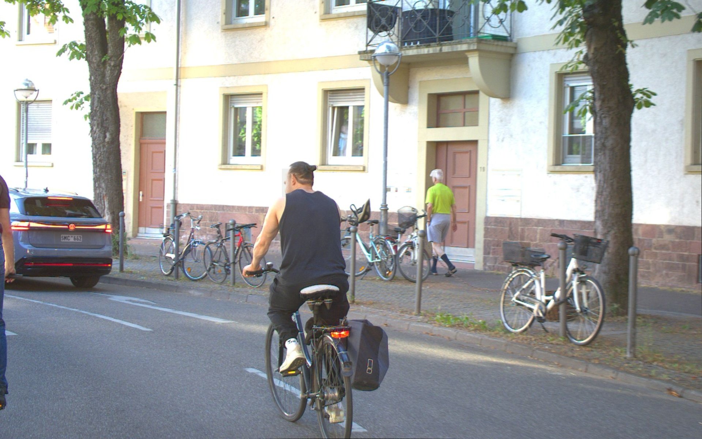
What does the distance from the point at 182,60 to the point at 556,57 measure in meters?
10.6

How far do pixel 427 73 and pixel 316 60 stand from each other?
3.17 m

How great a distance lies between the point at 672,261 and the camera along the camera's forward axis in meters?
18.7

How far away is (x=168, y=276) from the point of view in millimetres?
21086

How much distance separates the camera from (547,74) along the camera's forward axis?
21044 mm

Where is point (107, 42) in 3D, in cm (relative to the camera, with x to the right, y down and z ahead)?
(-470, -333, 2442)

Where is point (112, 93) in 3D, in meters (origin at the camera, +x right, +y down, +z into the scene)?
(-4.61, -2.35, 24.45)

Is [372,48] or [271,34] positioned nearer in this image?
[372,48]

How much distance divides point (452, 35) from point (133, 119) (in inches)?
416

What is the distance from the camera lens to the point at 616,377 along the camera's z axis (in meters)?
11.0

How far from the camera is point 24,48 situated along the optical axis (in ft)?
103

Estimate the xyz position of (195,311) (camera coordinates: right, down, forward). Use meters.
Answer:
(-1.94, 1.21, 15.84)

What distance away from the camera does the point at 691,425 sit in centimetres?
885

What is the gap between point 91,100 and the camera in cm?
2475

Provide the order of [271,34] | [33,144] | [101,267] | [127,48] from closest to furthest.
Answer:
1. [101,267]
2. [127,48]
3. [271,34]
4. [33,144]

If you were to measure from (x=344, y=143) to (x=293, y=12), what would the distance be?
10.0ft

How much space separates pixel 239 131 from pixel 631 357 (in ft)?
55.6

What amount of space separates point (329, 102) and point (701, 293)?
391 inches

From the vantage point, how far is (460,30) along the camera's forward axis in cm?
2219

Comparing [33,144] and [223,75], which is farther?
[33,144]

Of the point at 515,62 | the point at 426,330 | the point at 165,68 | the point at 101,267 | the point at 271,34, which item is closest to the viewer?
the point at 426,330

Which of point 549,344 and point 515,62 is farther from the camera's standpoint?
point 515,62

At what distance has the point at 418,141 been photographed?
23680 millimetres
